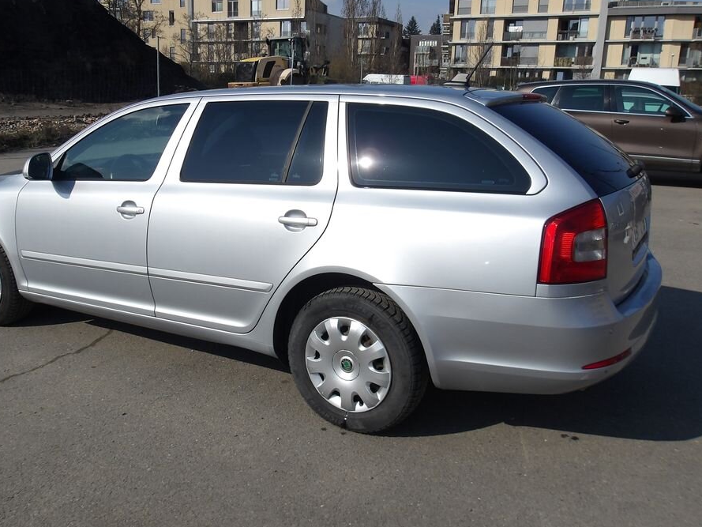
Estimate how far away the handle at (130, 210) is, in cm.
312.7
